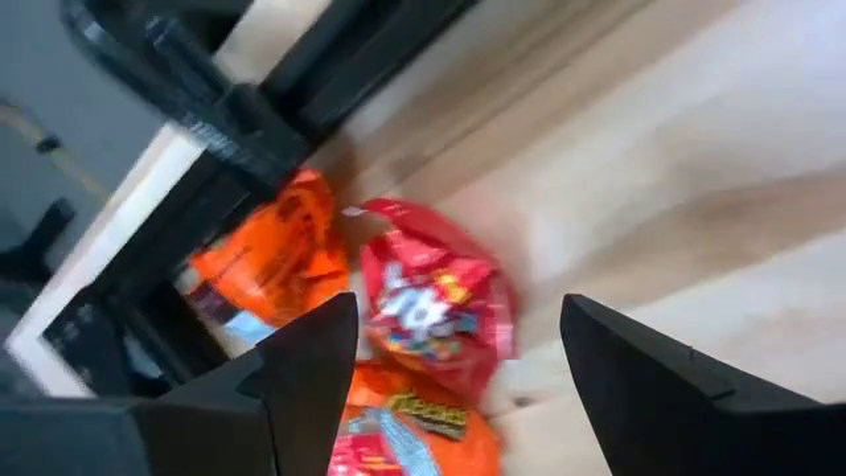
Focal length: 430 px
If I wanted my jaws lined up with the red packet at column 436, row 304, how far would I slide sideways in millimeters? left: 7 mm
How far do I shift left or right to line up with the orange packet at column 271, row 265 in millimeters? left: 54 mm
What up/down adjustment of the end effector, in its own frame, centers it on the orange packet at column 271, row 265 in millimeters? up: 7 mm
